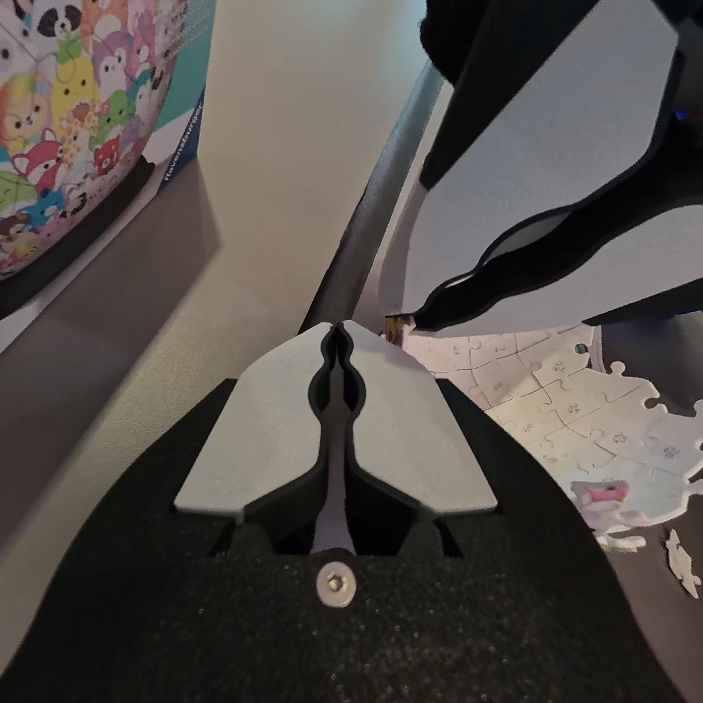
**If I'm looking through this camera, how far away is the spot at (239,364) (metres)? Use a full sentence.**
From the look of it, the spot at (239,364) is 0.148 m from the camera.

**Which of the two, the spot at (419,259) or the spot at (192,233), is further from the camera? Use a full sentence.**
Of the spot at (419,259) and the spot at (192,233), the one with the larger depth is the spot at (192,233).

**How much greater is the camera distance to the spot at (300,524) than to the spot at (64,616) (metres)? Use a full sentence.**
Taking the spot at (64,616) as the reference, the spot at (300,524) is farther away by 0.026 m.

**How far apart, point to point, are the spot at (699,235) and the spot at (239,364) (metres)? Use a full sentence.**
The Euclidean distance from the spot at (699,235) to the spot at (239,364) measures 0.146 m.

